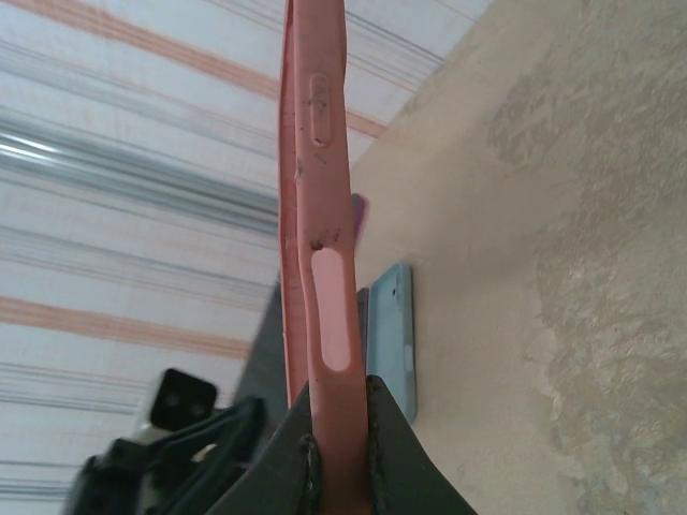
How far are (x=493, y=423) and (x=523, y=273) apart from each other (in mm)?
97

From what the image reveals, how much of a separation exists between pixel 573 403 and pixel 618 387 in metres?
0.026

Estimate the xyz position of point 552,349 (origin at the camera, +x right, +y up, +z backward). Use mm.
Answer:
(120, -53, -238)

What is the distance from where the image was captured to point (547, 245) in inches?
10.20

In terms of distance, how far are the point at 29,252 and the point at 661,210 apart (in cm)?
75.8

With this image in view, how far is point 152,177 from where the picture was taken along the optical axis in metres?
0.717

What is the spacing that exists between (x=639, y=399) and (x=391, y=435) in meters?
0.178

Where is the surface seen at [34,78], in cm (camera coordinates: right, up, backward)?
(-40.3, 23.2, -55.2)

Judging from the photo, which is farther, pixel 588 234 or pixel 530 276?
pixel 530 276

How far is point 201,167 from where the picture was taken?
707 mm

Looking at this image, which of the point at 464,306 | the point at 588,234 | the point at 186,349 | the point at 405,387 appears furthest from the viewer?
the point at 186,349

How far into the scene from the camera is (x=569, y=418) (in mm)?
218

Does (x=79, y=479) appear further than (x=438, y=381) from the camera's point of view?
No

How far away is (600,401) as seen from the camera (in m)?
0.205

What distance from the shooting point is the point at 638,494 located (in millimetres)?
180

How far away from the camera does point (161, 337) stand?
0.669m

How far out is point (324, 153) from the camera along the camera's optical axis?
78 millimetres

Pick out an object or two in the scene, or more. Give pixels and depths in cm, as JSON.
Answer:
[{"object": "salmon-pink soft phone case", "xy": [317, 161], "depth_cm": 7.8}]
